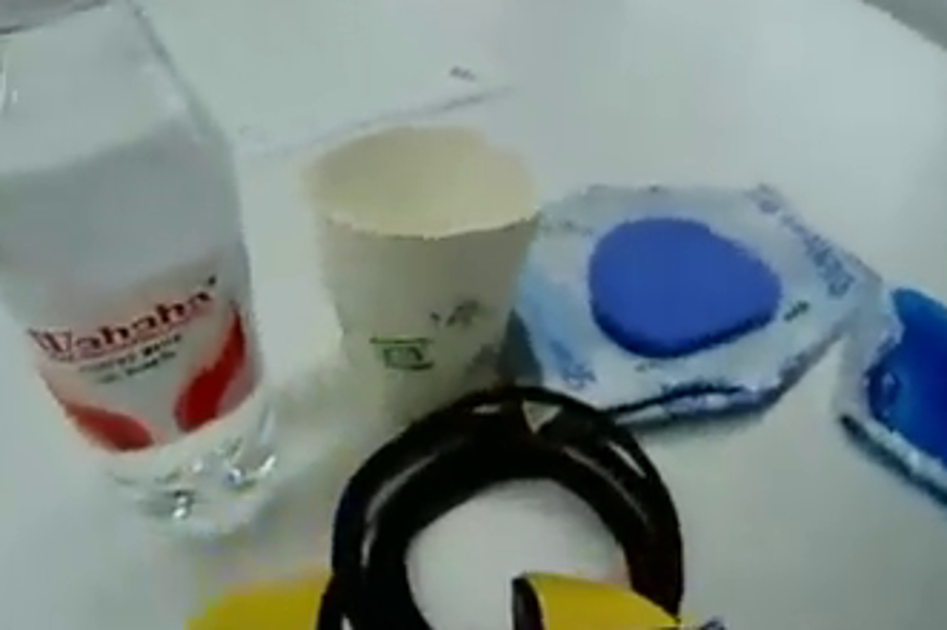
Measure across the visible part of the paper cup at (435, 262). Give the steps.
Actual size ≈ 9.2 cm
Opposite edges: (410, 126), (459, 393)
Apparent size = √((459 - 410)² + (393 - 126)²) = 271 px
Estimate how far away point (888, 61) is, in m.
0.699
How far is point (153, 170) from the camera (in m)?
0.109
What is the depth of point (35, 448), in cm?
19.4
